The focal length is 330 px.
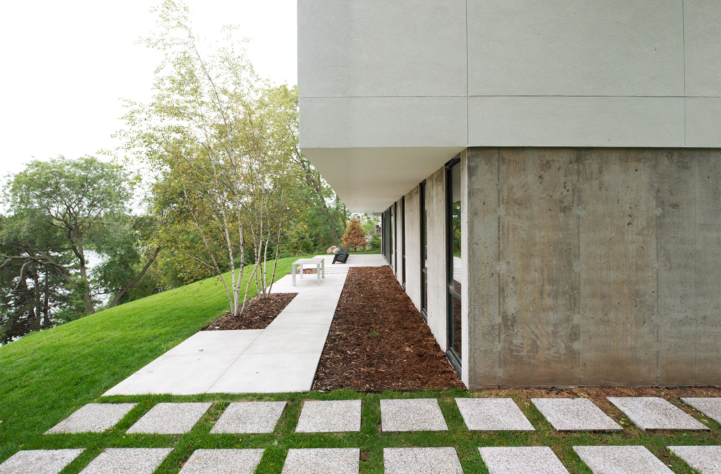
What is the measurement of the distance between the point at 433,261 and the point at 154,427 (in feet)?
13.4

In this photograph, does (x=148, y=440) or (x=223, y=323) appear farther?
(x=223, y=323)

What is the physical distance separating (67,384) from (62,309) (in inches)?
815

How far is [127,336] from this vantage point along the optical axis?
569 centimetres

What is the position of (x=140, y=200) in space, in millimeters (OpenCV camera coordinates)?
(-13206, -2205, 19516)

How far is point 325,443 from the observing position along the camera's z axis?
258 cm

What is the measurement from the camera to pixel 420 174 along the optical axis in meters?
5.13

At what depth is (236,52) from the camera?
230 inches

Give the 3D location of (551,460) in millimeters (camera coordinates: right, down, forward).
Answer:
(1380, 1612, 2350)

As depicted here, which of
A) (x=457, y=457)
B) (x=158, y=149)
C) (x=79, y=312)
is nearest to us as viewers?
(x=457, y=457)

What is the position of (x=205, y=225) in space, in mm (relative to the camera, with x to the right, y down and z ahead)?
(-3048, -234, 6418)

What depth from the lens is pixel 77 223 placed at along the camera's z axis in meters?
18.2

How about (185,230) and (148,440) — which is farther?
(185,230)

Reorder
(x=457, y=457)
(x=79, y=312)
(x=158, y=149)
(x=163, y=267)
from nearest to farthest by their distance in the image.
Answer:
(x=457, y=457), (x=158, y=149), (x=163, y=267), (x=79, y=312)

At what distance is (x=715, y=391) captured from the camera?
3.32 meters

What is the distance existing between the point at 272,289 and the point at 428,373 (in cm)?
671

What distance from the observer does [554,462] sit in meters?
2.32

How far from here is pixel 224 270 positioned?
822 centimetres

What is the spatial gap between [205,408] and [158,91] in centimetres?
524

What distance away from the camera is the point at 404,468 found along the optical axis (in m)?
2.29

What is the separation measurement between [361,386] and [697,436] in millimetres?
2866

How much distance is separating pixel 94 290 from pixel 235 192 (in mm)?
19932

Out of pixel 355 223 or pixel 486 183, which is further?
pixel 355 223
